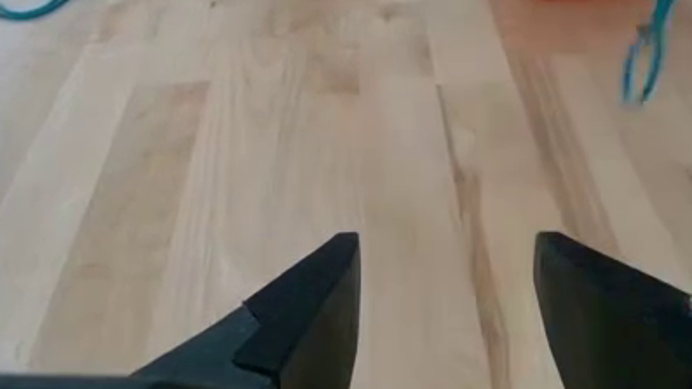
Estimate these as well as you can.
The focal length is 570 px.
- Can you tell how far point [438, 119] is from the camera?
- It's about 31.5 cm away.
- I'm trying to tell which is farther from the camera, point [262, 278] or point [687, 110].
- The farther one is point [687, 110].
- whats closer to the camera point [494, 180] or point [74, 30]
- Point [494, 180], by the look of it.
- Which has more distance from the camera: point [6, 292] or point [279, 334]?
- My answer is point [6, 292].
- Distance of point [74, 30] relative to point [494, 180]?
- It comes to 31.5 cm.
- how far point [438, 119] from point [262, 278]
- Around 13.2 cm.
